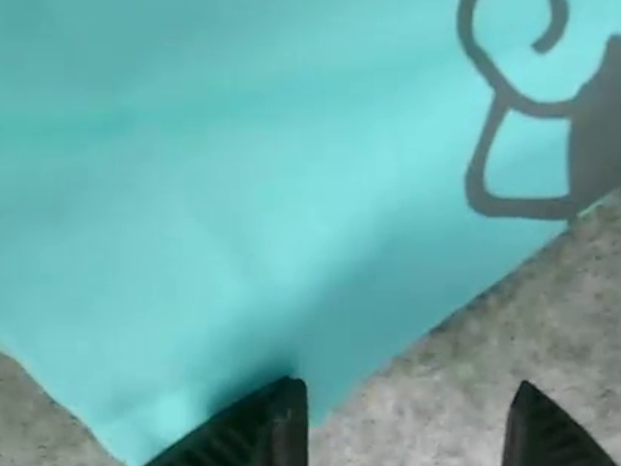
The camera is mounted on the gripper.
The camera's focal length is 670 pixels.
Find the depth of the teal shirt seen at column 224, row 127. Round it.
14 centimetres.
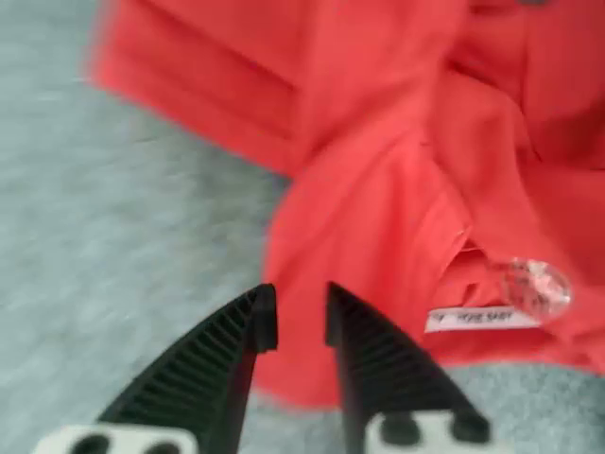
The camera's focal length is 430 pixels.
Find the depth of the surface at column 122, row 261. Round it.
22 centimetres.
